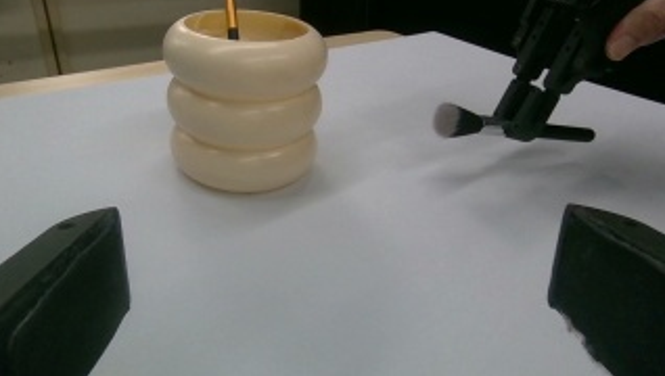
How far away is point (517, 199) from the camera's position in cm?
33.5

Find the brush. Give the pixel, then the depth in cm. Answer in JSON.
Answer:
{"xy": [465, 124], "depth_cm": 32.2}

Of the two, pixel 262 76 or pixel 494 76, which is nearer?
pixel 262 76

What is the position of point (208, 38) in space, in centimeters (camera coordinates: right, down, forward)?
(-7.0, -8.4, 25.0)

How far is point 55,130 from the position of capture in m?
0.339

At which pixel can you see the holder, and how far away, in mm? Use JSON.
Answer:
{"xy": [243, 101], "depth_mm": 262}

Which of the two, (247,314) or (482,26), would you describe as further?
(482,26)

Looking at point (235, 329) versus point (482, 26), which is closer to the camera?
point (235, 329)

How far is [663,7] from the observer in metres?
0.280

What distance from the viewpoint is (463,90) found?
1.691 feet

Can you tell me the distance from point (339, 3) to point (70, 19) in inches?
33.92

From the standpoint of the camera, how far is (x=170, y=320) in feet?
0.675

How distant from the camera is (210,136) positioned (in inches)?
10.68

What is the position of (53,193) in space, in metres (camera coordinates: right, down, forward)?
(-0.178, 0.003, 0.273)

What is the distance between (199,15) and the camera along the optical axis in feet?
0.978

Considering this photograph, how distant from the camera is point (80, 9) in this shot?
134.6 cm

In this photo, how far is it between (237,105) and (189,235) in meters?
0.081

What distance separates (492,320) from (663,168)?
0.275 m

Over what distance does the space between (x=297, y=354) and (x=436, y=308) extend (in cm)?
7.8
